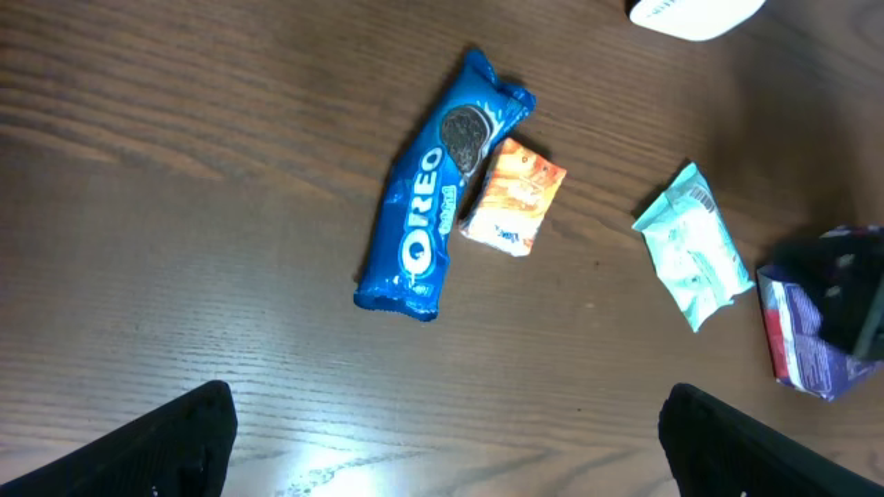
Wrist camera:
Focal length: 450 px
After a top-bottom mirror of this image, would the mint-green packet located at 698,262 sit in the right or left half?
A. left B. right

B.

Trimming the image upward from its lower edge, which of the orange packet located at 522,178 or the mint-green packet located at 698,262 is the last to be trimmed off?
A. the mint-green packet B. the orange packet

B.

If the image were flipped left-to-right, on which side of the mint-green packet located at 698,262 would the orange packet located at 522,178 be, left or right?
A. left B. right

B.

If a horizontal line swept down the image from its top edge, which would it touch first, the blue Oreo pack located at 484,108 or the mint-green packet located at 698,262?
A. the mint-green packet B. the blue Oreo pack

B.

